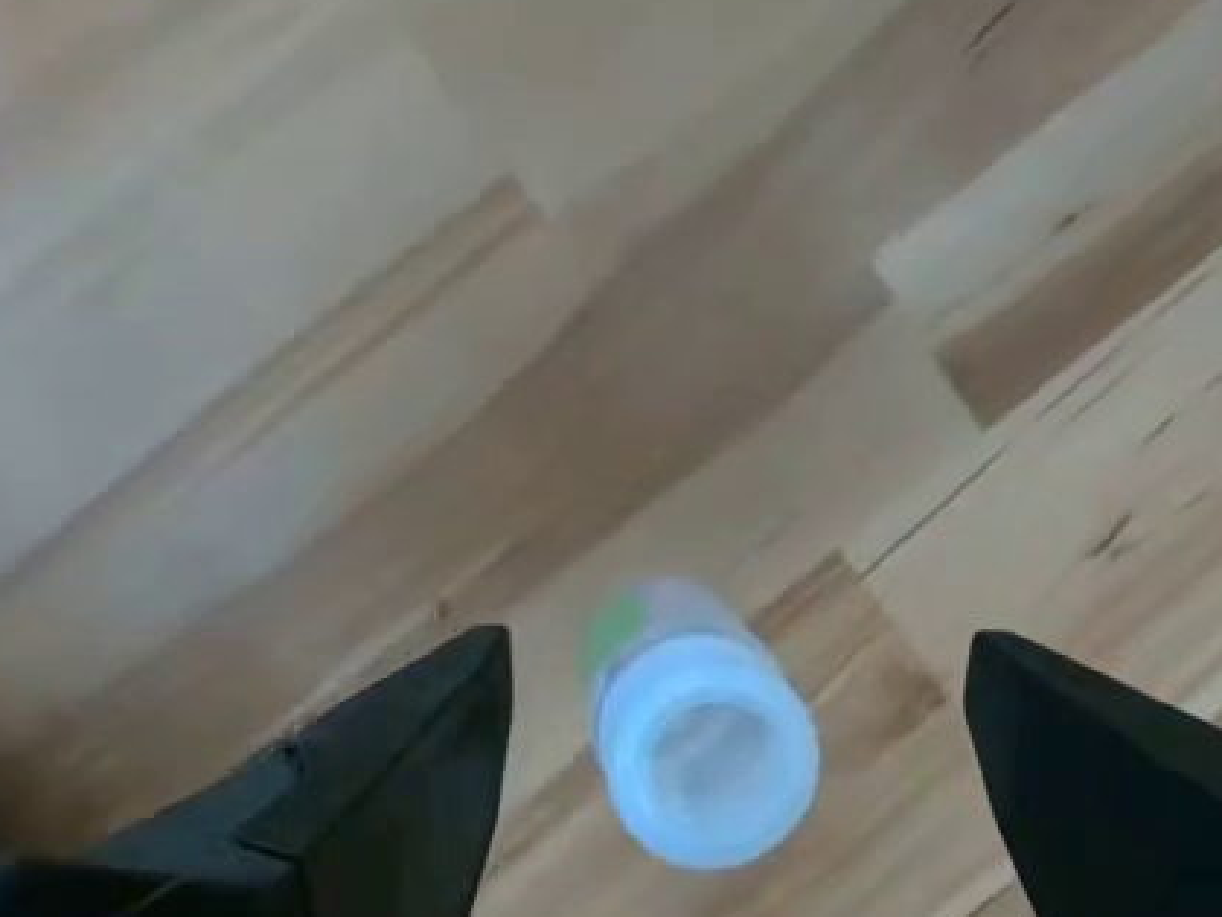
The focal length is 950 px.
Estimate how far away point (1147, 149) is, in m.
0.196
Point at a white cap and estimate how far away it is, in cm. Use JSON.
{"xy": [708, 746], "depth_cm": 14.4}
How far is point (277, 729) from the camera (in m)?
0.190
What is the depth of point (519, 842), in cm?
20.0
